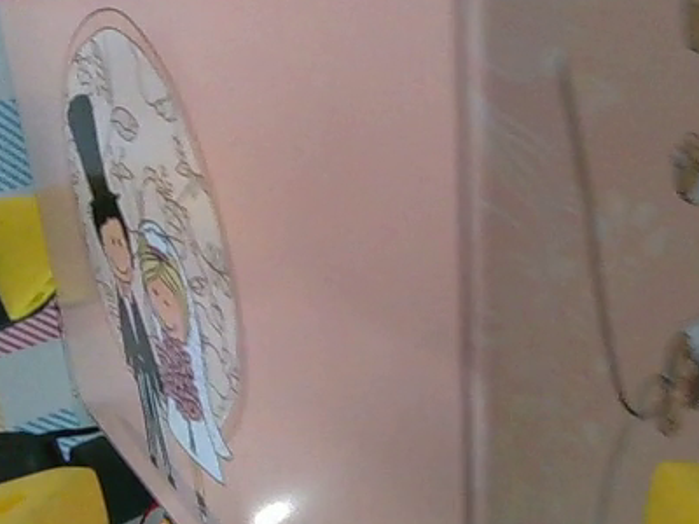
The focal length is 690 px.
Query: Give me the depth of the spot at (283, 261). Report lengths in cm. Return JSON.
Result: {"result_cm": 11.5}
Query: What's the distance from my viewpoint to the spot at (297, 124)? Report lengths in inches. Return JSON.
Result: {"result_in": 4.0}
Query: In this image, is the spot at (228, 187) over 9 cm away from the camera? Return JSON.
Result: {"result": true}
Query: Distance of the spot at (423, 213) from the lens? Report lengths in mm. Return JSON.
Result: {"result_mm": 85}
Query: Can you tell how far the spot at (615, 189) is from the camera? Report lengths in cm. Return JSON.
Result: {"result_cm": 9.5}
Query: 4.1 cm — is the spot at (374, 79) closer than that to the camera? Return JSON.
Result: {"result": false}
